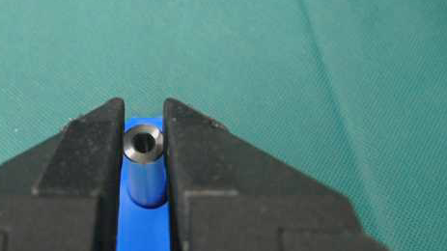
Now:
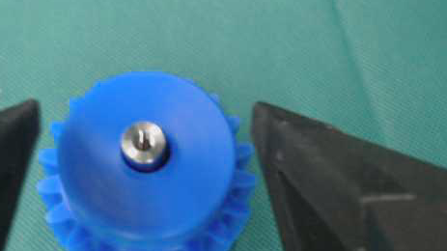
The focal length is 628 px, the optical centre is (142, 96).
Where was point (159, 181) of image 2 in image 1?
[161, 218]
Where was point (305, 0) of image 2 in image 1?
[294, 52]
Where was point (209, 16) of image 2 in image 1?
[207, 66]
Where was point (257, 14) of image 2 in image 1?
[250, 65]
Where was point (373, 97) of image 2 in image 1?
[353, 143]
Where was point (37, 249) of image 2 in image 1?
out of view
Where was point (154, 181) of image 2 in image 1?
[157, 218]
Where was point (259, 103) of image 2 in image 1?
moved
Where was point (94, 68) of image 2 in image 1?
hidden
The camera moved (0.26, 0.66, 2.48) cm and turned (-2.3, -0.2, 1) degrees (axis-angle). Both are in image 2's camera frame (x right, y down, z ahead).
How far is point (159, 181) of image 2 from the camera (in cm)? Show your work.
Match in image 1: (161, 218)
Lens distortion: small
Corrected for the turn = (161, 218) rotated by (2.3, 0.2, -1) degrees = (165, 192)
Parallax in y = 192 − 181 = 11 px
Pixels from centre = 192 − 96 = 96 px
Depth = (focal length × move down − pixels from centre × move ahead) ÷ parallax = (628 × 0.66 − 96 × 2.48) ÷ 11 = (414.48 − 238.08) ÷ 11 = 176.4 ÷ 11 = 16.0 cm
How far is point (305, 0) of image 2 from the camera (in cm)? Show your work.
Match in image 1: (294, 52)
Lens distortion: small
Corrected for the turn = (294, 52) rotated by (2.3, 0.2, -1) degrees = (296, 24)
Parallax in y = 24 − 0 = 24 px
Pixels from centre = 24 − 96 = -72 px
Depth = (focal length × move down − pixels from centre × move ahead) ÷ parallax = (628 × 0.66 − (-72) × 2.48) ÷ 24 = (414.48 − (-178.56)) ÷ 24 = 593.04 ÷ 24 = 24.7 cm
